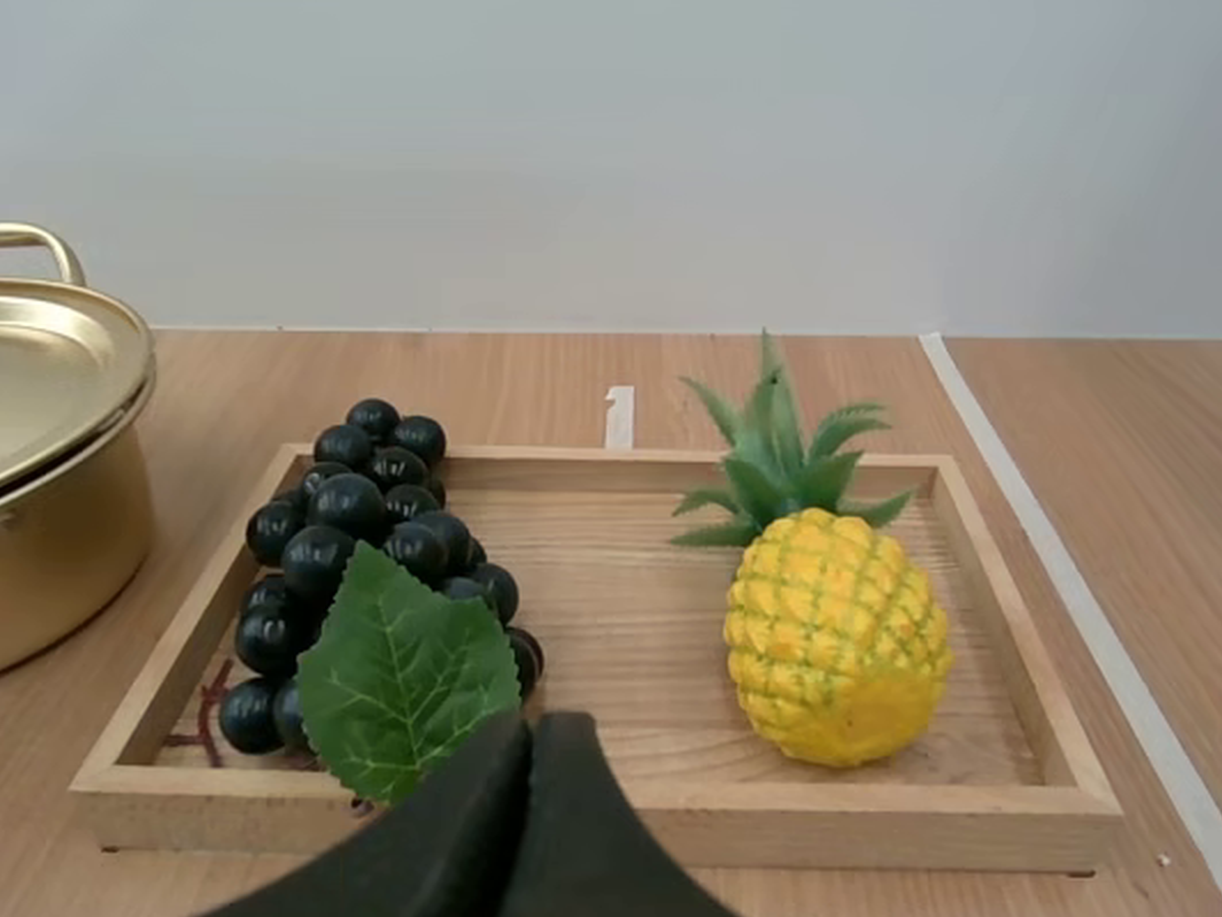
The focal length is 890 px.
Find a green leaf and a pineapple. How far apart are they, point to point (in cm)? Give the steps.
Green leaf: at (407, 669), depth ≈ 21.9 cm
Pineapple: at (834, 637), depth ≈ 21.2 cm
Gap in the image plane ≈ 10.4 cm
Depth gap = 21.9 − 21.2 = 0.7 cm
Total distance = √(gap in the image plane² + depth gap²) = √(10.4² + 0.7²) = 10.4 cm
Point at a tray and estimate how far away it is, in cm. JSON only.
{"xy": [795, 828], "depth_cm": 22.1}
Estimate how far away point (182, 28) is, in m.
0.392
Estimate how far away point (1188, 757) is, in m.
0.259
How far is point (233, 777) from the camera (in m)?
0.223
